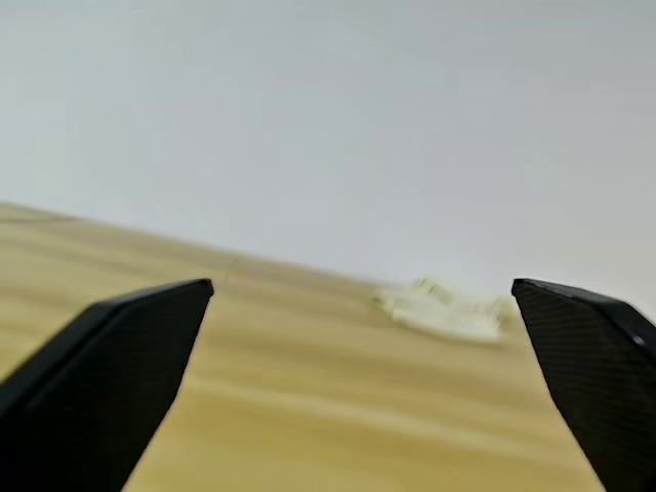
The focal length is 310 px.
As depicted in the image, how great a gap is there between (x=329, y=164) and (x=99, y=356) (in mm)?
566

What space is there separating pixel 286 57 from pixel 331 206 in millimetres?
267

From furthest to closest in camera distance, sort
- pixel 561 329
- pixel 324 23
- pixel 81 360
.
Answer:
pixel 324 23
pixel 561 329
pixel 81 360

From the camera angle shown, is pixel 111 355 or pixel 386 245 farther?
pixel 386 245

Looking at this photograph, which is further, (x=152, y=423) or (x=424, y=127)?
(x=424, y=127)

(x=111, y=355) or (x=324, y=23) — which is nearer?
(x=111, y=355)

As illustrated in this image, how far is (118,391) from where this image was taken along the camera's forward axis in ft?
0.209

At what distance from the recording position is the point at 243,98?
0.568 meters

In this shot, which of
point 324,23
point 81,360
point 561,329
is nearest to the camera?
point 81,360

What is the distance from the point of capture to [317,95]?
556 millimetres

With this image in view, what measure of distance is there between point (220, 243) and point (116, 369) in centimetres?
60.5

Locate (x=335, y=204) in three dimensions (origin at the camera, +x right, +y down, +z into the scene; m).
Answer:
(0.006, -0.112, 0.606)

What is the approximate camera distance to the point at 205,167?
23.66 inches

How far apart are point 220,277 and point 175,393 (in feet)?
1.542

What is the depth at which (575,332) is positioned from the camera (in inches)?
2.78

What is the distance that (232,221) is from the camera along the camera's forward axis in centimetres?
63.2

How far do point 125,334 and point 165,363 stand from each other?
0.017 meters

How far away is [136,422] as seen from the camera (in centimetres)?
6.9

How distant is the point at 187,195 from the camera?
0.617m

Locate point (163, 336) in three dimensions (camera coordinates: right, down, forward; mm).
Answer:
(-42, 18, 77)

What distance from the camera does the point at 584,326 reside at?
6.7 centimetres

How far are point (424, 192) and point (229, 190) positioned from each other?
0.380 metres

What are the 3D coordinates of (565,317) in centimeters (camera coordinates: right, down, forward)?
(5.6, 1.3, 7.5)
